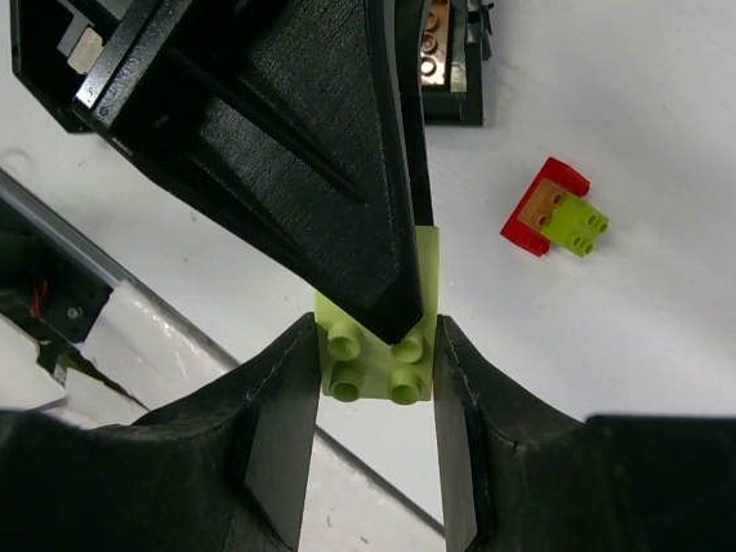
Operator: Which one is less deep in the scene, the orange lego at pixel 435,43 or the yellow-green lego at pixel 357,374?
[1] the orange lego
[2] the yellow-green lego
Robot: 2
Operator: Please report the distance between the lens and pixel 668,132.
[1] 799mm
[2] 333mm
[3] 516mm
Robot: 2
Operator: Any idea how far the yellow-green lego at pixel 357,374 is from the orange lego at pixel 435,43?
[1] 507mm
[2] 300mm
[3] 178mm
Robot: 2
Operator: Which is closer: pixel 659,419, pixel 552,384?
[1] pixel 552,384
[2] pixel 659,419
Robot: 2
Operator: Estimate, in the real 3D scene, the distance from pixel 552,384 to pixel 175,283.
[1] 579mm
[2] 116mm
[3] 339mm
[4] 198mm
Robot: 3
